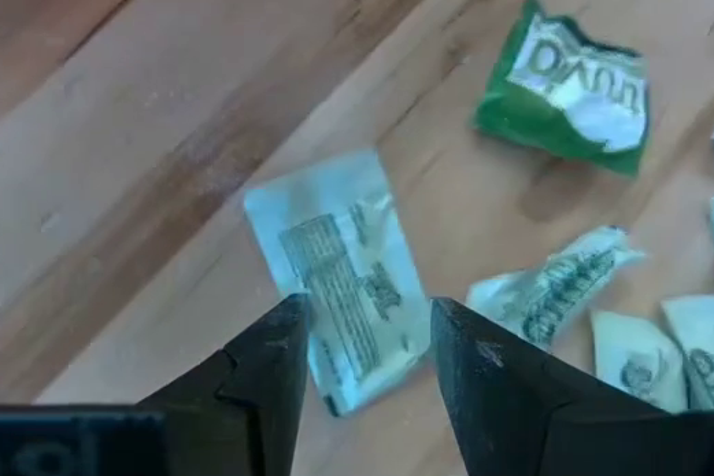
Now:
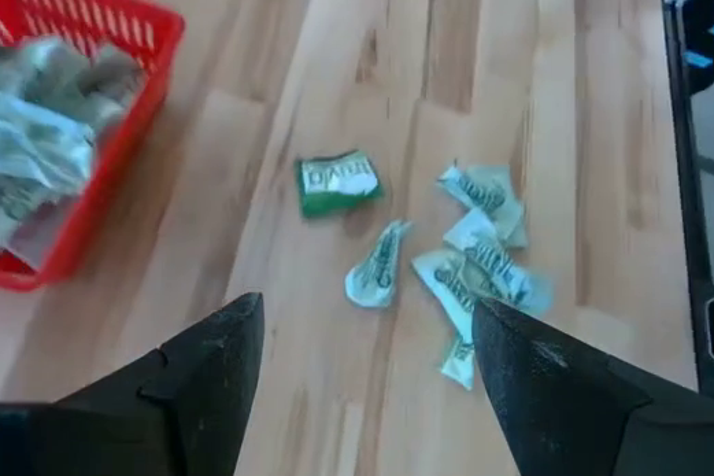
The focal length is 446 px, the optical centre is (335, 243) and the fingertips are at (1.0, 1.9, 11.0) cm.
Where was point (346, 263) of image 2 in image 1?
[493, 257]
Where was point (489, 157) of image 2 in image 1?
out of view
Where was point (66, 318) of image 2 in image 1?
out of view
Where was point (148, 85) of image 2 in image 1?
out of view
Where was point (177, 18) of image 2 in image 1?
out of view
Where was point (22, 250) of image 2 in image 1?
out of view
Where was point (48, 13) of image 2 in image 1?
out of view
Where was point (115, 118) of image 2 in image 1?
out of view
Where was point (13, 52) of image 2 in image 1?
out of view
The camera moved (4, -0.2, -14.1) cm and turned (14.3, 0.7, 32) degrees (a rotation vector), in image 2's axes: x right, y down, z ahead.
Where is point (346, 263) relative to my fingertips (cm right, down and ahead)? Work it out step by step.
Match in image 1: (493, 257)
Lens distortion: small
Without the rotation = (493, 257) rotated by (-14.3, -0.7, -32) degrees = (503, 278)
Disparity in x = 503 - 346 = 157 px
Pixels from centre = 503 - 335 = 168 px
Depth = (focal length * move right - pixels from centre * move ahead) / disparity = (446 * 4 - 168 * (-14.1)) / 157 = (1784 - (-2368.8)) / 157 = 4152.8 / 157 = 26.5 cm
Right of the camera = (x - centre x) * depth / focal length = (346 - 335) * 26.5 / 446 = 0.7 cm
Down from the camera = (y - centre y) * depth / focal length = (263 - 243) * 26.5 / 446 = 1.2 cm
From the fingertips = (right, down, depth) - fingertips = (0.7, 1.2, 26.5) - (1.0, 1.9, 11.0) = (-0.3, -0.7, 15.5) cm
Would closing now pinch that exact spot? no
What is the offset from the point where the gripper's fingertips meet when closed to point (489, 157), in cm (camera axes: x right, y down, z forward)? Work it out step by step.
Match in image 1: out of view, so can't triangulate
Depth by eye ~ 31.5 cm
Right of the camera = (x - centre x) * depth / focal length = (489 - 335) * 31.5 / 446 = 10.9 cm
Down from the camera = (y - centre y) * depth / focal length = (157 - 243) * 31.5 / 446 = -6.1 cm
From the fingertips = (right, down, depth) - fingertips = (10.9, -6.1, 31.5) - (1.0, 1.9, 11.0) = (9.9, -8.0, 20.5) cm
Would closing now pinch that exact spot? no
